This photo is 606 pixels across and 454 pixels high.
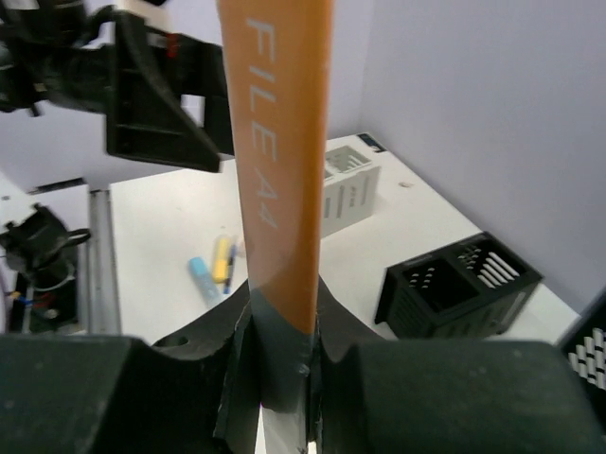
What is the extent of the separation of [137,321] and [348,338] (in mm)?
591

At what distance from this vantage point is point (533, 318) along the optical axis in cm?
60.6

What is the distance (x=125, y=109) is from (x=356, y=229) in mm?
560

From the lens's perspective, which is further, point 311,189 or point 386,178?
point 386,178

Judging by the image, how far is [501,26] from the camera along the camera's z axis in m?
0.621

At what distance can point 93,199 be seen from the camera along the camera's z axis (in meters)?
0.837

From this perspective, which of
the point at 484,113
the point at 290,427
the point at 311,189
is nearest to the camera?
the point at 311,189

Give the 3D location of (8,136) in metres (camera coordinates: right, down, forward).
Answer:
(-0.603, -0.196, 0.748)

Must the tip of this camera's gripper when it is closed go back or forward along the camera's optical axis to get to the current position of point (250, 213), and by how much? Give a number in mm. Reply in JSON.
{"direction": "back", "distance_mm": 72}

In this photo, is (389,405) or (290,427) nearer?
(389,405)

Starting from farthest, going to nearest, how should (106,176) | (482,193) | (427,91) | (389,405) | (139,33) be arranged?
1. (106,176)
2. (427,91)
3. (482,193)
4. (139,33)
5. (389,405)

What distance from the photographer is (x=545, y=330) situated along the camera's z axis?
0.589 metres

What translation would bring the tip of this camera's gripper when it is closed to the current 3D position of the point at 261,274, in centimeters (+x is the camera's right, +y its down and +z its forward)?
(-0.3, -0.7, -6.3)

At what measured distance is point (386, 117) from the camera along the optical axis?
0.974m

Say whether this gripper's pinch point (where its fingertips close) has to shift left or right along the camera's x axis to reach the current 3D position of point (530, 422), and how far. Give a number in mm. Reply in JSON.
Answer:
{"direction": "right", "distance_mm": 25}

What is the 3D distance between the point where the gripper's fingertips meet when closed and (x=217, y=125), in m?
0.254

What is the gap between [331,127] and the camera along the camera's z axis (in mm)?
1057

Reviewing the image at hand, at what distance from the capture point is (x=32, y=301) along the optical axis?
1.974ft

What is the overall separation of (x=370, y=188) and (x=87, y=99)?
1.742ft

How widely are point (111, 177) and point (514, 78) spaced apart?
87.7 centimetres

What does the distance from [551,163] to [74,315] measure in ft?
2.683

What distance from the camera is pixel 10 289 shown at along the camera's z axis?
630 mm

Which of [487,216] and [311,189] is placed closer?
[311,189]

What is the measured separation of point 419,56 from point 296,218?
0.870m

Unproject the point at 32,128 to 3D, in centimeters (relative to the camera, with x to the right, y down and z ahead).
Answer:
(-55.9, -21.6, 75.6)

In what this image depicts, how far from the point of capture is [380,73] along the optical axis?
0.946m

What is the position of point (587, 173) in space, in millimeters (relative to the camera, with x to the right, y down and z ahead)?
(435, -90, 561)
